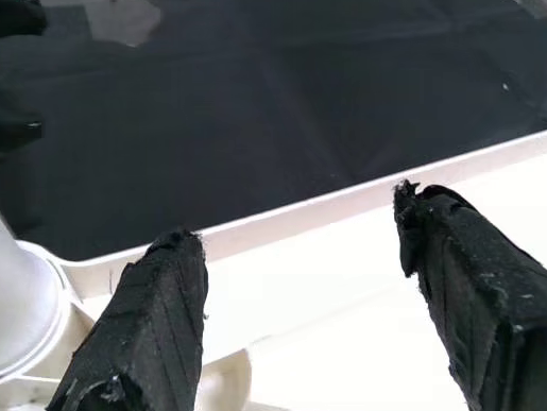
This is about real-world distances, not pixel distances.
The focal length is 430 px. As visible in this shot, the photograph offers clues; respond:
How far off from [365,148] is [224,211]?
0.398ft

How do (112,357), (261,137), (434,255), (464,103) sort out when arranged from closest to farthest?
1. (112,357)
2. (434,255)
3. (261,137)
4. (464,103)

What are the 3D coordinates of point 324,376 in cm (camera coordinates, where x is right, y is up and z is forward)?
(2.3, -7.7, 19.7)

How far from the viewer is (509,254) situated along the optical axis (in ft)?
0.237

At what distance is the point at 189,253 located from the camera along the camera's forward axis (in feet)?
0.305

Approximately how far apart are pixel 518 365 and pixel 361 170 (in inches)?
9.00

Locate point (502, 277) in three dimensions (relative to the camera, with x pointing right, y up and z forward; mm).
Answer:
(36, -11, 69)

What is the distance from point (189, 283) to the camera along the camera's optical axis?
90 millimetres

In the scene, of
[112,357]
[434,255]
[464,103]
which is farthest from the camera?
[464,103]

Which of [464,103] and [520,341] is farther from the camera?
[464,103]

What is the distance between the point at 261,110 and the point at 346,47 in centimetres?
13.1

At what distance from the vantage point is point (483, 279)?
0.229 ft

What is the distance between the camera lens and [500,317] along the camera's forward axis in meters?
0.065

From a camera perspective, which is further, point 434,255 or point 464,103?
point 464,103

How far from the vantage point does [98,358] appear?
0.208 ft

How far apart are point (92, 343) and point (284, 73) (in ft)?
0.914

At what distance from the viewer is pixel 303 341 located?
0.668 ft

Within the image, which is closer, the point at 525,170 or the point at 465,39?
the point at 525,170

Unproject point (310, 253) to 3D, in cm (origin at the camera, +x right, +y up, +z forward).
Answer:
(2.0, -2.5, 23.2)

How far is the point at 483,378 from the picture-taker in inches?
2.80

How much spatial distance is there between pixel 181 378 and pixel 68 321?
97mm

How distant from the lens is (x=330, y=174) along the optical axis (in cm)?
27.5

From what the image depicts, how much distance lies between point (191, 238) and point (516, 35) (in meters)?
0.555
